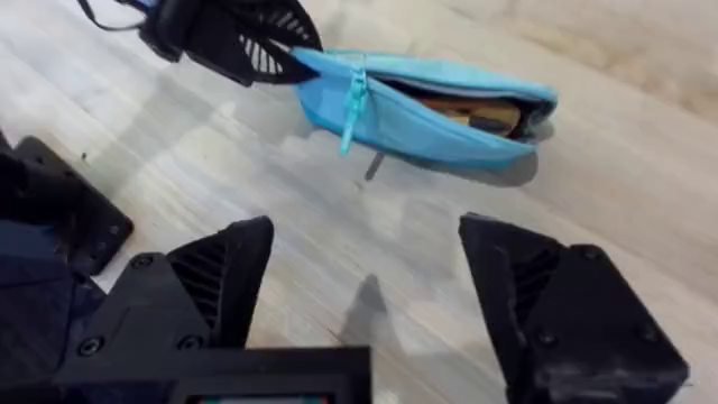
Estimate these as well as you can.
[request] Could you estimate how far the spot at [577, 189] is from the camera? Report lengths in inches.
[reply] 13.9in.
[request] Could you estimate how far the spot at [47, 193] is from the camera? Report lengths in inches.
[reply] 16.4in.
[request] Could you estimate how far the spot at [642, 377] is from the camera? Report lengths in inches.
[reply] 3.8in.
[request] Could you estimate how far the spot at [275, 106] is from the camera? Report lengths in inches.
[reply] 17.4in.
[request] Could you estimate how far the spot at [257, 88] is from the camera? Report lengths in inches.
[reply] 17.8in.
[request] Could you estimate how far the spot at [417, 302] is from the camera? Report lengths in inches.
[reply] 14.0in.
